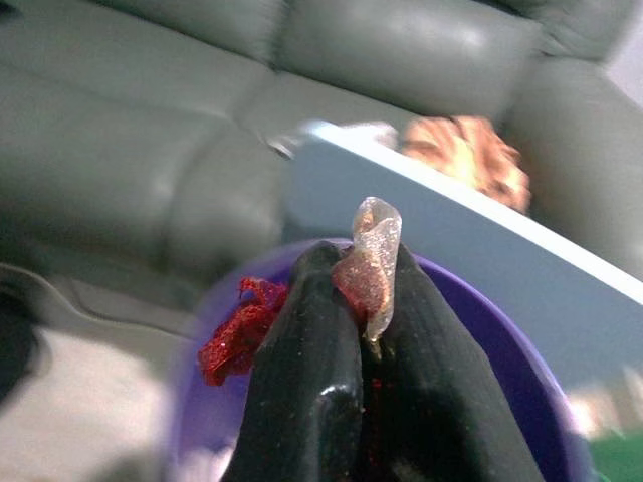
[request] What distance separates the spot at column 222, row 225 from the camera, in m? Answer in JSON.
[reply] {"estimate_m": 0.567}
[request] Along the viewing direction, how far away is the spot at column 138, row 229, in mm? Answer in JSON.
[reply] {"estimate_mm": 585}
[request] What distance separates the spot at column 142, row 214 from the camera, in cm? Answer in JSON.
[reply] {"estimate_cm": 57.7}
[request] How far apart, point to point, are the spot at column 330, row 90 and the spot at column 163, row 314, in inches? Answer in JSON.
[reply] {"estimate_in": 23.2}
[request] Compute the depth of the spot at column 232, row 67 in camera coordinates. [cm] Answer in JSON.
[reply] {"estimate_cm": 85.8}
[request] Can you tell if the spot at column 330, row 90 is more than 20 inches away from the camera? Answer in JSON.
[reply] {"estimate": true}
